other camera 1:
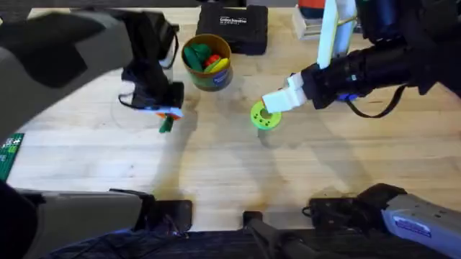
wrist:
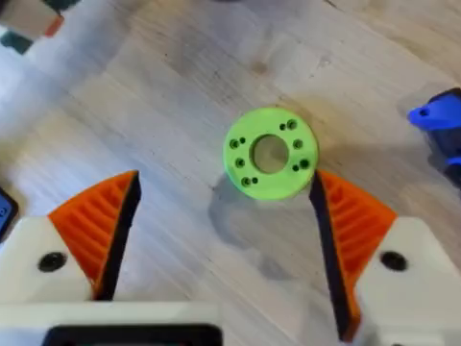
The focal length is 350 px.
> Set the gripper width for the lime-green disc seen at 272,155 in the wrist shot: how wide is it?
Looks like 8.7 centimetres.
